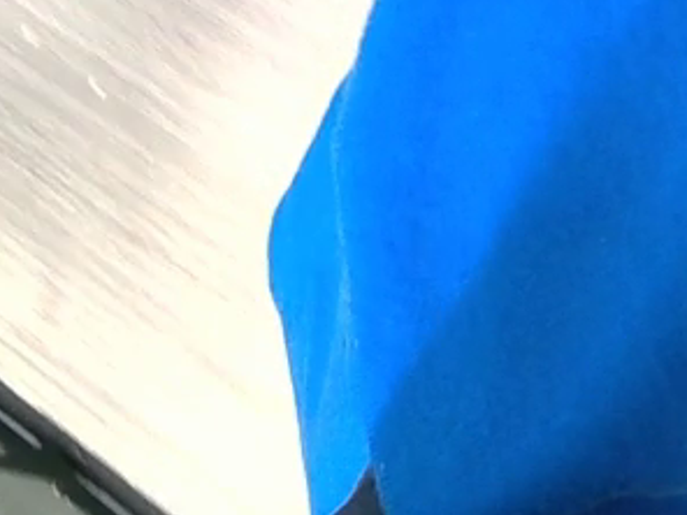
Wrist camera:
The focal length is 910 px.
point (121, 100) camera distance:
0.356 metres
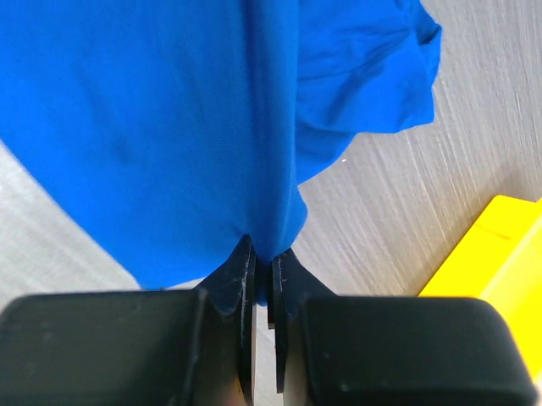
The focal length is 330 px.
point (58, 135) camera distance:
0.200 metres
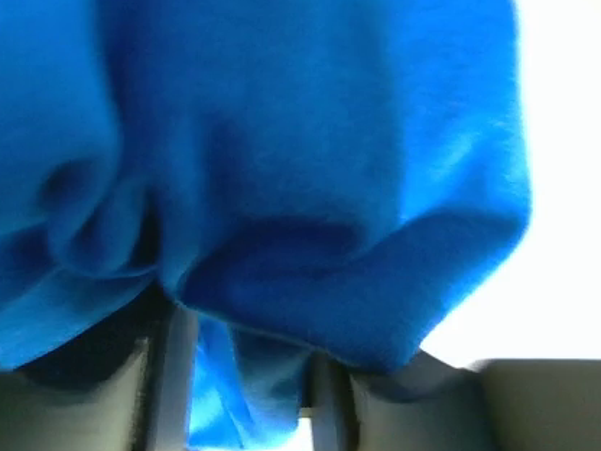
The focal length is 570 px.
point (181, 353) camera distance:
0.111 metres
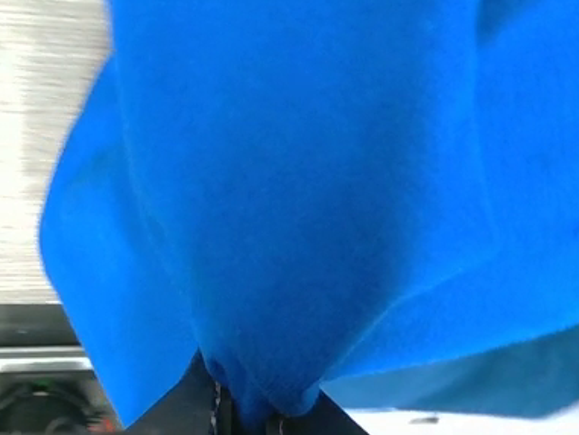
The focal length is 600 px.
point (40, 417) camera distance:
0.346 metres
